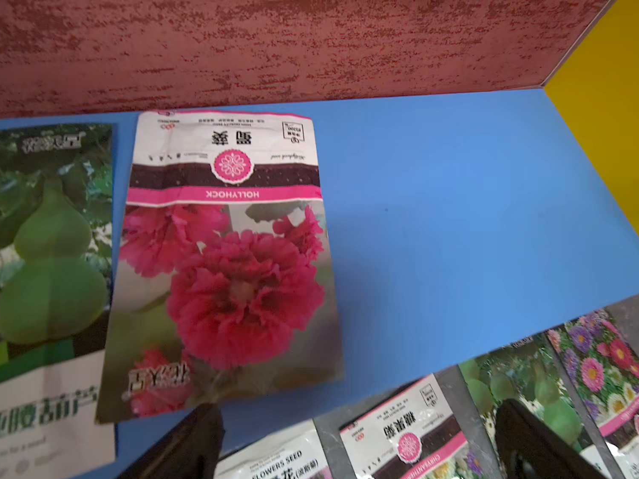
Prompt: To get the hollyhock bag at column 226, row 265 over to the gourd bag at column 32, row 265, would it have to go right or left in the image?
Response: left

Prompt: If the camera-carrying gripper advances 0.1 metres, do the fingertips travel past the point even with the hollyhock bag at column 226, row 265?
Response: Yes.

Prompt: down or up in the image to bring the gripper closer to the hollyhock bag at column 226, row 265?
Response: up

